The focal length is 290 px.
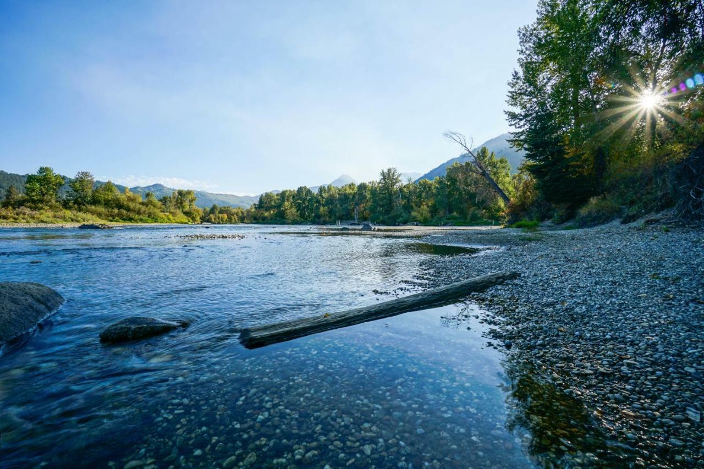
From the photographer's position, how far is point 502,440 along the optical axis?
3814mm

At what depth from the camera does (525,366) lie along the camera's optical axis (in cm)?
561

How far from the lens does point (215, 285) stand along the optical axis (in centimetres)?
1337

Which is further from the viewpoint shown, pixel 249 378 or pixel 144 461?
pixel 249 378

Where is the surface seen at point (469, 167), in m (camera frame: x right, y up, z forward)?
(20.65, 11.65, 50.03)

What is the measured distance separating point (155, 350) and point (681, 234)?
22724mm

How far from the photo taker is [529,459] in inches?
138

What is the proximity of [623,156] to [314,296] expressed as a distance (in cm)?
3406

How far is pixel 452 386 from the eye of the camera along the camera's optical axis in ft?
16.8

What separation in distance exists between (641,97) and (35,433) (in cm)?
3930

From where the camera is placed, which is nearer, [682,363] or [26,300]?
[682,363]

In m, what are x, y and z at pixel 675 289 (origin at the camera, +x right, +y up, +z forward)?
(8.96, -1.53, 7.93)

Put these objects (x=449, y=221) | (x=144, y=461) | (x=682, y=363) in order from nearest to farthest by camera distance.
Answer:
1. (x=144, y=461)
2. (x=682, y=363)
3. (x=449, y=221)

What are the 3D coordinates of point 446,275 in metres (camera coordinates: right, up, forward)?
(4.50, -1.96, 13.55)

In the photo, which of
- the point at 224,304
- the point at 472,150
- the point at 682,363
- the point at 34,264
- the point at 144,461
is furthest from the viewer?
the point at 472,150

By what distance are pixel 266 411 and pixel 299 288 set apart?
8244mm

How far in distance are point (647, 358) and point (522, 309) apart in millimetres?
3322

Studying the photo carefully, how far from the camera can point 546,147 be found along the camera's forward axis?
33.4m

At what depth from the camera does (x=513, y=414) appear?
4355 mm

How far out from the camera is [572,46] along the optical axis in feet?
90.0

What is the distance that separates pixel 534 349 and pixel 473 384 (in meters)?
1.98

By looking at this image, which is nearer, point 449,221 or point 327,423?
point 327,423

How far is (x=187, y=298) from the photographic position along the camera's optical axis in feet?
36.6
